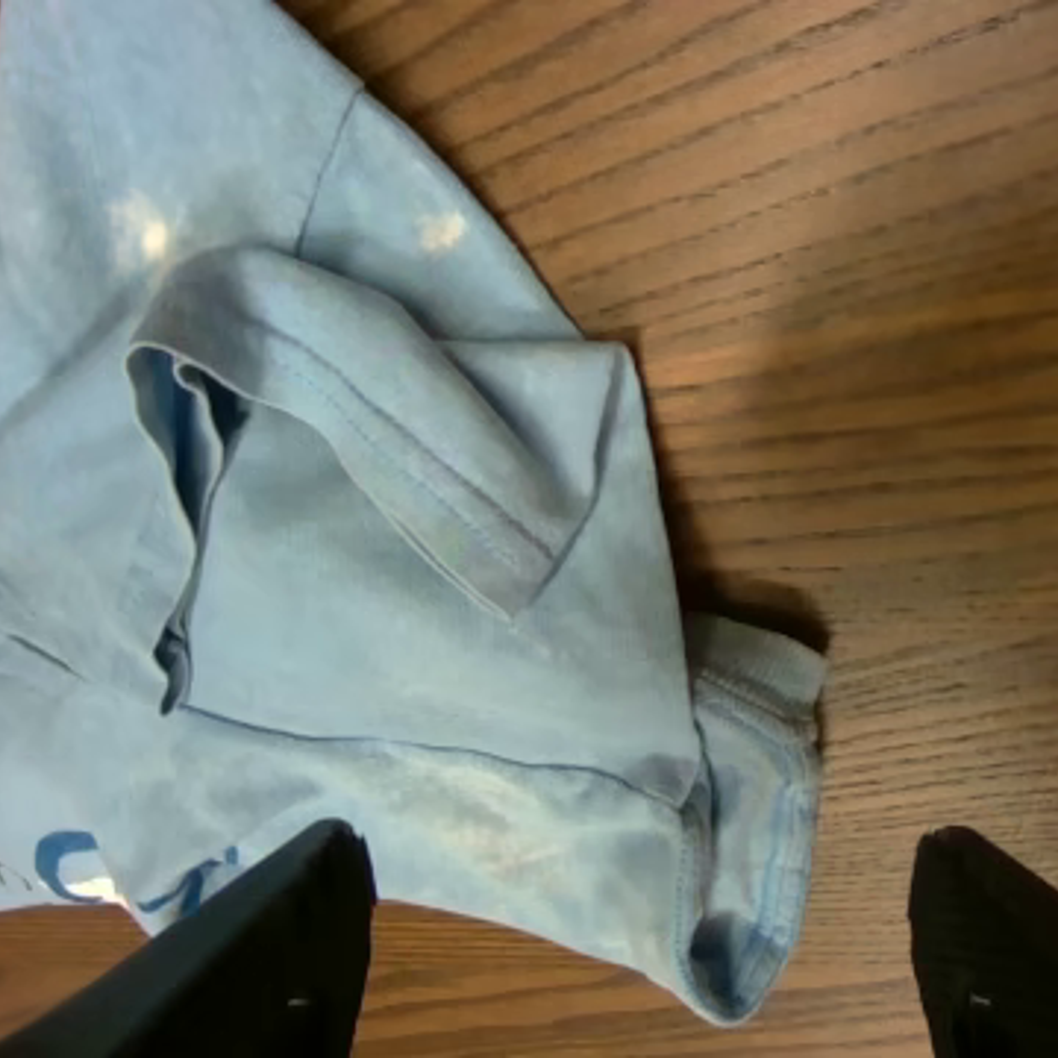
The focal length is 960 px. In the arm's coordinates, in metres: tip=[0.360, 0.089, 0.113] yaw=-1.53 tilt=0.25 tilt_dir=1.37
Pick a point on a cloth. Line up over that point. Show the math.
Cloth: pixel (224, 533)
Spot straight below the gripper: (780, 491)
Error right in the picture ≈ -0.111 m
Error up in the picture ≈ -0.007 m
Picture right, in the arm's axes = (cos(yaw), sin(yaw)) = (cos(-1.53), sin(-1.53)) = (0.041, -0.999)
Picture up, in the arm's axes = (-sin(yaw), cos(yaw)) = (0.999, 0.041)
Move = error right × picture right + error up × picture up = -0.111 × (0.041, -0.999) + (-0.007) × (0.999, 0.041) = (-0.012, 0.111) m
Target = tip + move = (0.360, 0.089) + (-0.012, 0.111) = (0.348, 0.200) m
Distance to move = √((-0.012)² + 0.111²) = 0.112 m
Lined up before moving (within 0.02 m)? 0.112 ≥ 0.02, so no
